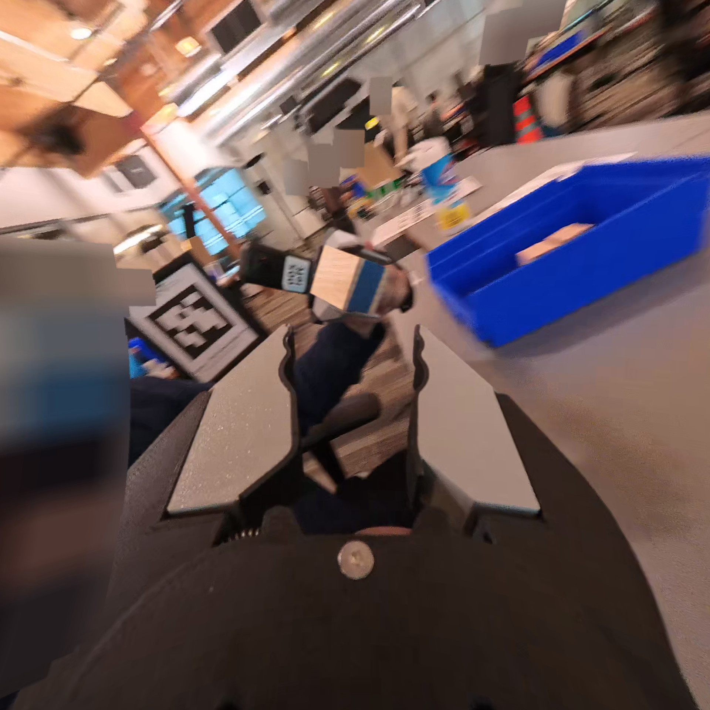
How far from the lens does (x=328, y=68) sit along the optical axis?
16.187 ft

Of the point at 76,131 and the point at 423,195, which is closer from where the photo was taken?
the point at 423,195

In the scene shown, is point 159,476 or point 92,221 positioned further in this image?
point 92,221

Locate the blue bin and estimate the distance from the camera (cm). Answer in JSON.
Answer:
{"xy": [499, 303], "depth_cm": 36.5}

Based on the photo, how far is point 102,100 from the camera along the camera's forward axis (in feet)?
11.421

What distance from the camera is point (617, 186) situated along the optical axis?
0.431 m

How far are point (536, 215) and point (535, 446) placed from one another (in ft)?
1.872

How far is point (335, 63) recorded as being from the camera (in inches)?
195.41

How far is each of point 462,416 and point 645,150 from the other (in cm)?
90.8

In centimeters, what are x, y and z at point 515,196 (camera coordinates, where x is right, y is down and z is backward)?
(44.0, -43.5, -81.6)

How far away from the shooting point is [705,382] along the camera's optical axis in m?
0.253

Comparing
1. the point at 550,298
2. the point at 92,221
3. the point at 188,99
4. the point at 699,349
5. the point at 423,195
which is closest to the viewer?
the point at 699,349

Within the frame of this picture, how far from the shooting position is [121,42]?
10.691 ft

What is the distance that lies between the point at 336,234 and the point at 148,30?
457.7 centimetres

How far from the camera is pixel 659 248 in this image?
1.149 feet

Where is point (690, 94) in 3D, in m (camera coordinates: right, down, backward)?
(2.640, -2.049, -2.346)

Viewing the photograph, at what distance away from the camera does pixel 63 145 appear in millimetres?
3752

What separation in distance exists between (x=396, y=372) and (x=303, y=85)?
5694 millimetres
